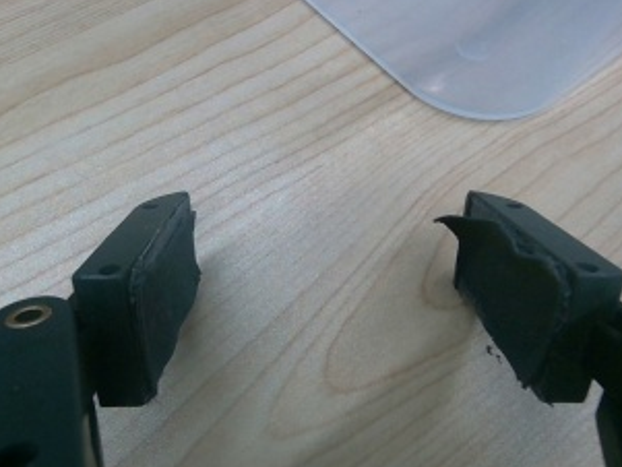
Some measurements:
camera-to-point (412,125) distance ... 131 mm
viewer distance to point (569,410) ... 99 mm
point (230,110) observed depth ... 130 mm
